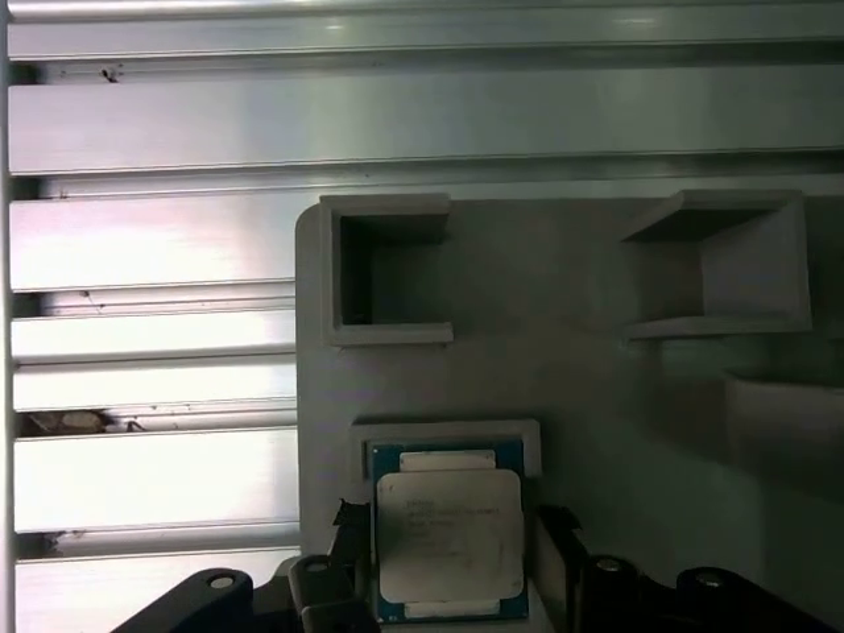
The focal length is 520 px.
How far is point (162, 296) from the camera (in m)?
0.176
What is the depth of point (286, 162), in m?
0.177
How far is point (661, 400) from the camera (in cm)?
17.1
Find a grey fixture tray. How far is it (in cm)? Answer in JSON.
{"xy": [736, 243], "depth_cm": 15.3}
